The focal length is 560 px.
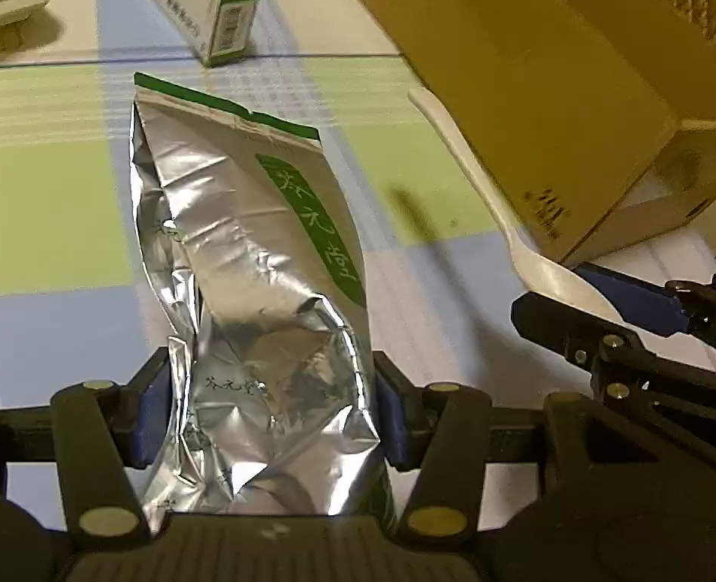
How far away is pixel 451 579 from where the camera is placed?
0.06 metres

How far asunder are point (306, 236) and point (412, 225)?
0.603 ft

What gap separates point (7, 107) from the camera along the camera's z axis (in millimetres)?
264

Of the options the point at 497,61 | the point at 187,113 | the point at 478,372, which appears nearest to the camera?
the point at 187,113

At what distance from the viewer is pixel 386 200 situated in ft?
1.07

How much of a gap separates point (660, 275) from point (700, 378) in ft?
0.89

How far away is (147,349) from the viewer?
0.749 ft

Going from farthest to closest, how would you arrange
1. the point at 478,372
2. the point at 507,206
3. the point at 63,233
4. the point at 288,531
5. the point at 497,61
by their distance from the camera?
the point at 507,206 → the point at 497,61 → the point at 478,372 → the point at 63,233 → the point at 288,531

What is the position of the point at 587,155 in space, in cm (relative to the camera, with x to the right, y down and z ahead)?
(13.3, -7.3, 29.4)

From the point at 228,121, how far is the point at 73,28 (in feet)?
0.81

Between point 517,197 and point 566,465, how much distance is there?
0.963ft

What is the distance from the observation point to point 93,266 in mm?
238

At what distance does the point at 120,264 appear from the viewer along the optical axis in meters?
0.24

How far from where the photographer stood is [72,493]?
6.4cm

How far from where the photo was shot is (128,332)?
0.23 meters

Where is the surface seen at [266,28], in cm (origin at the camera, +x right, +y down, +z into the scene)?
(-6.5, -19.4, 38.0)

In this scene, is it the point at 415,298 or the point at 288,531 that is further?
the point at 415,298

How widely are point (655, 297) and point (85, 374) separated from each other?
0.23m

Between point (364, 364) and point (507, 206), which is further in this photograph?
point (507, 206)

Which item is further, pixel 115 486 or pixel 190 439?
pixel 190 439

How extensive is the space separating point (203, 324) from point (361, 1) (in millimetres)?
411

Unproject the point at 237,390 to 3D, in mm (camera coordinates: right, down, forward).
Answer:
(-28, 24, 129)

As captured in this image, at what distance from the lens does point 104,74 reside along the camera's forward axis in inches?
11.95
